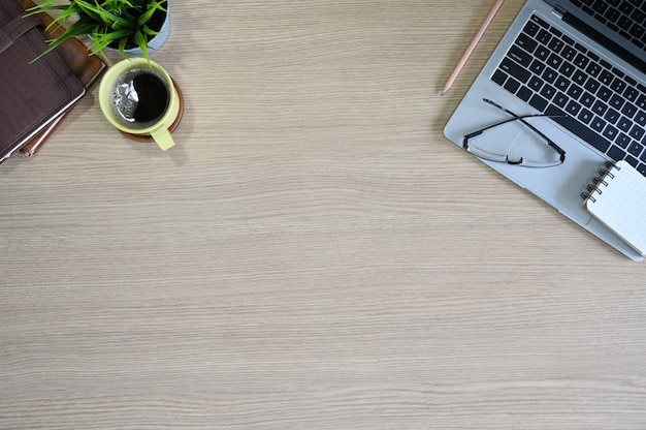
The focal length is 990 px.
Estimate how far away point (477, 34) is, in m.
1.210
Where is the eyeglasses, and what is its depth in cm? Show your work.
Position in the image: (506, 155)
Endpoints: (464, 135), (564, 151)
Size in the image = sqrt((564 - 464)^2 + (151 - 135)^2) = 101 px
Actual size: about 12.3 cm
Distance = focal length * actual size / size in the image = 990 * 12.3 / 101 = 120.6 cm
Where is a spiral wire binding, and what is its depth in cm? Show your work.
Position in the image: (600, 181)
Endpoints: (585, 200), (614, 163)
Size in the image = sqrt((614 - 585)^2 + (200 - 163)^2) = 47 px
Actual size: about 5.6 cm
Distance = focal length * actual size / size in the image = 990 * 5.6 / 47 = 118.0 cm
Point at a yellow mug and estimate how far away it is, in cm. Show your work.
Position in the image: (140, 99)
Endpoints: (112, 65), (174, 144)
Size in the image = sqrt((174 - 112)^2 + (144 - 65)^2) = 100 px
Actual size: about 12.1 cm
Distance = focal length * actual size / size in the image = 990 * 12.1 / 100 = 119.8 cm
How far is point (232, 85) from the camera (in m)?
1.229
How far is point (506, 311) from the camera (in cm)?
121.8
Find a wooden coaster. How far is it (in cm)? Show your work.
Position in the image: (172, 126)
Endpoints: (135, 141), (183, 98)
Size in the image = sqrt((183 - 135)^2 + (141 - 98)^2) = 64 px
Actual size: about 7.8 cm
Distance = focal length * actual size / size in the image = 990 * 7.8 / 64 = 120.7 cm
